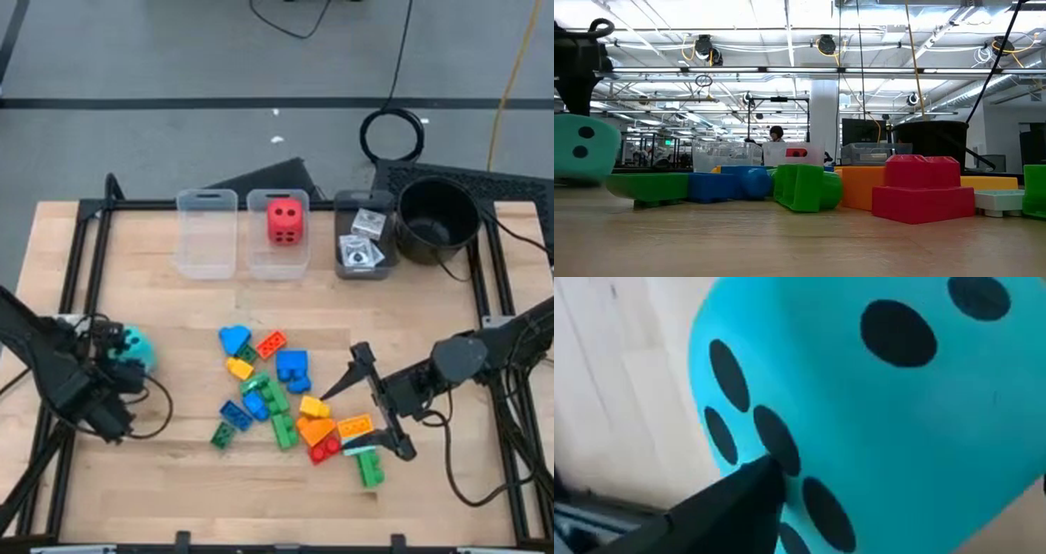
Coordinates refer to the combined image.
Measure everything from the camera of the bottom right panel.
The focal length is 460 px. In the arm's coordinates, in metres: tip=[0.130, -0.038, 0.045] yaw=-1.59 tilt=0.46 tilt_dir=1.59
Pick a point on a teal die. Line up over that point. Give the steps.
Teal die: at (889, 391)
Where the gripper would land: (911, 467)
Offset right in the picture ≈ 0.003 m
Offset up in the picture ≈ 0.028 m
Picture right, in the arm's axes = (cos(yaw), sin(yaw)) = (cos(-1.59), sin(-1.59)) = (-0.019, -1.000)
Picture up, in the arm's axes = (-sin(yaw), cos(yaw)) = (1.000, -0.019)
Move = offset right * picture right + offset up * picture up = 0.003 * (-0.019, -1.000) + 0.028 * (1.000, -0.019) = (0.028, -0.004) m
Target = tip + move = (0.130, -0.038) + (0.028, -0.004) = (0.158, -0.042) m
Distance to move = sqrt(0.028^2 + (-0.004)^2) = 0.028 m
Lined up to begin with (within 0.02 m)? 0.028 >= 0.02, so no
